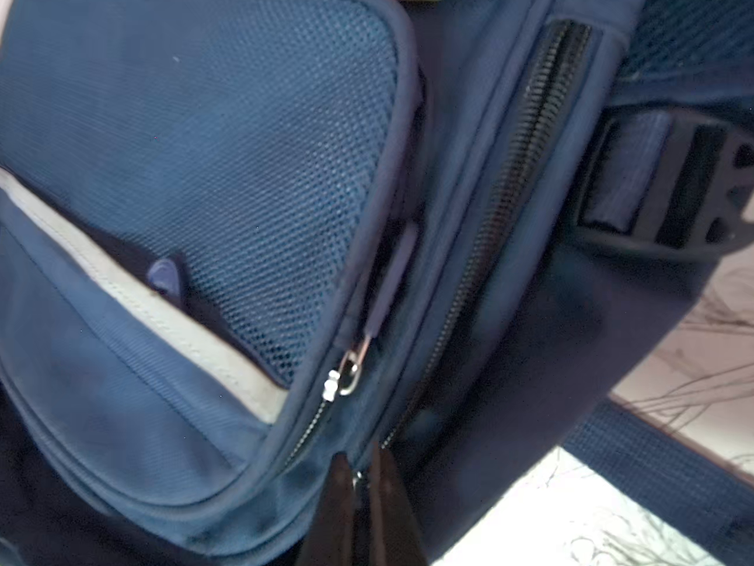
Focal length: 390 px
in-plane offset from the gripper's centerline to the backpack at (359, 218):
left 0.001 meters, then up 0.051 meters
the backpack camera depth:
0.098 meters
